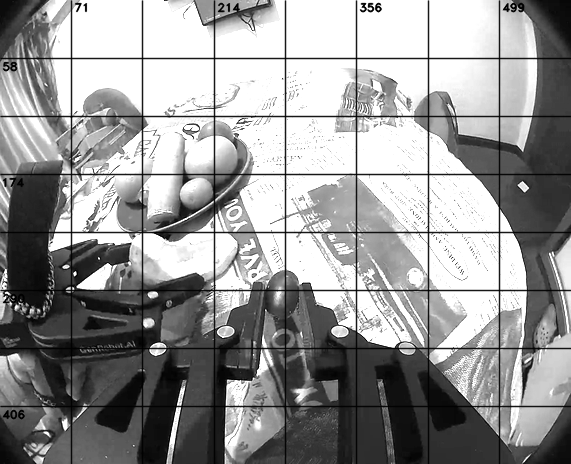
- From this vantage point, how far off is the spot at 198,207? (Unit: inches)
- roughly 8 in
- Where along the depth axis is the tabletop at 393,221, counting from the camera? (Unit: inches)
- roughly 7 in
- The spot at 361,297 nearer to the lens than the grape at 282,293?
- no
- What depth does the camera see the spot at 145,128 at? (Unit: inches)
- roughly 18 in
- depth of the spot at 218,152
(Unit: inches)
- roughly 8 in
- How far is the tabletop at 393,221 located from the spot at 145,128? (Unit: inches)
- roughly 24 in
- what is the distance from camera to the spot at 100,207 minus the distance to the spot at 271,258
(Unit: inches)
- roughly 5 in
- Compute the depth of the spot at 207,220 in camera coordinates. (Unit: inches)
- roughly 8 in
